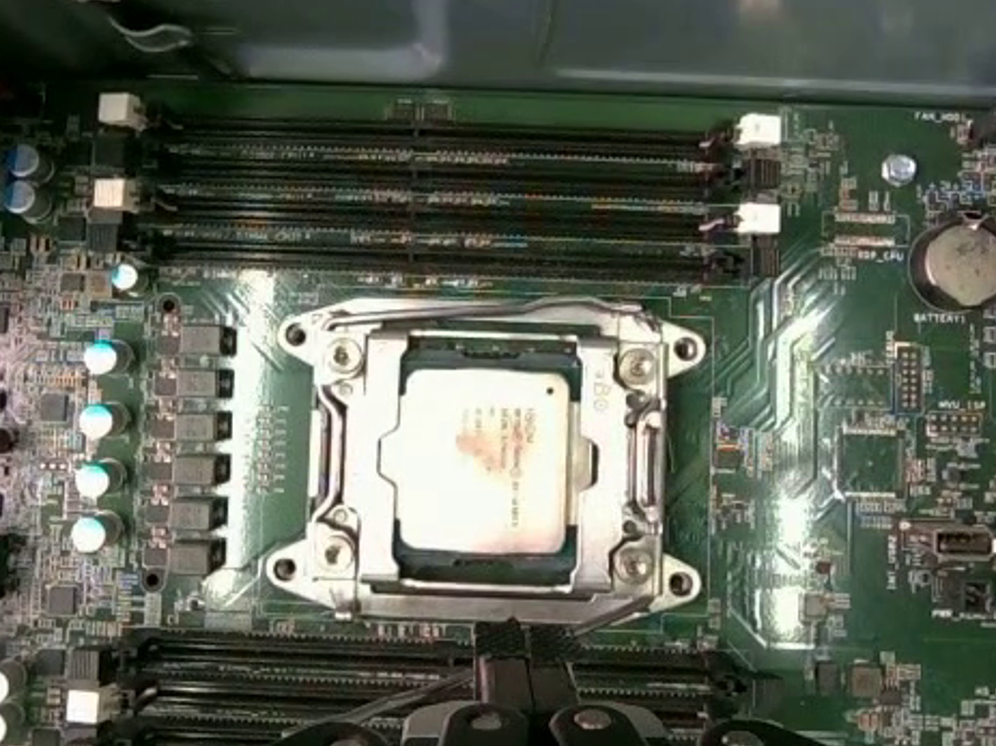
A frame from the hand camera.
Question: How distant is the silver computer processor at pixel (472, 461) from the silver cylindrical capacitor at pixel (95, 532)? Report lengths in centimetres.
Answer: ~8.9 centimeters.

